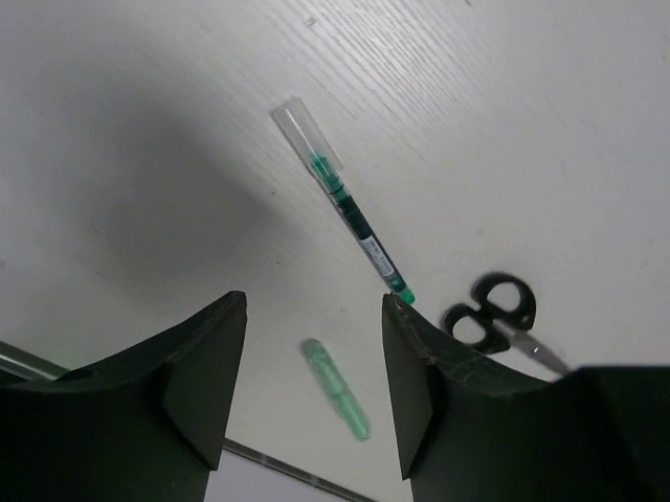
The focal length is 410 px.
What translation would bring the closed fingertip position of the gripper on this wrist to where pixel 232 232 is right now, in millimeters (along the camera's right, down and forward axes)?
(-46, -29, 73)

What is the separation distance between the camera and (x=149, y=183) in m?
0.203

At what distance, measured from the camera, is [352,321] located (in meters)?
0.266

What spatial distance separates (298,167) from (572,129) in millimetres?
157

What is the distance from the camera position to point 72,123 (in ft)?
0.605

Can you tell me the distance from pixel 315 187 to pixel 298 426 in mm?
184

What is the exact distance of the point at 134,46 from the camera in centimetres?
17.5

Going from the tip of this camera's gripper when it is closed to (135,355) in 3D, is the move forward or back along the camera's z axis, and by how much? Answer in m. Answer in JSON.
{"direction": "back", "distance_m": 0.062}

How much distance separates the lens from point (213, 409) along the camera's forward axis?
10.9cm

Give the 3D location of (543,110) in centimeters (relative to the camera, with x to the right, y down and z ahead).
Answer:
(11.8, -7.9, 22.2)

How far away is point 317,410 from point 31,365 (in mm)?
184

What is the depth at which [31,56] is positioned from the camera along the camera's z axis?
0.170 m

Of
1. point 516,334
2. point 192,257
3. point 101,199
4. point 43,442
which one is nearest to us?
point 43,442

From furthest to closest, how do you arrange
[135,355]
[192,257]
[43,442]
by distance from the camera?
1. [192,257]
2. [135,355]
3. [43,442]

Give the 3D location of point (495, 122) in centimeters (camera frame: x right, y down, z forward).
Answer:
(9.1, -7.1, 22.1)

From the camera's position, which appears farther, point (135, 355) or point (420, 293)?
point (420, 293)

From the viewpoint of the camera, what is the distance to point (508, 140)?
22.7cm

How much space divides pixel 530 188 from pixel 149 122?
0.212m

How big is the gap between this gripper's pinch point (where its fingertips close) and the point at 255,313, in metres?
0.109

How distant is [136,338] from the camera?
24.3 cm

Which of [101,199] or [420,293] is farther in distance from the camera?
[420,293]

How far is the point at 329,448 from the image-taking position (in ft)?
1.056

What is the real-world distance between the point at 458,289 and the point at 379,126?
0.399 ft

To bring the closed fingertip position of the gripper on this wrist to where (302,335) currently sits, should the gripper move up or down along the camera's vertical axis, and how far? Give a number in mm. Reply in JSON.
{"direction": "down", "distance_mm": 35}

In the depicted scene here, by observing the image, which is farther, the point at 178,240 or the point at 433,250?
the point at 433,250

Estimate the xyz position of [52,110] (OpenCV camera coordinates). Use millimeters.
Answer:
(-122, -64, 181)

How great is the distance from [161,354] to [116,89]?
0.479 feet
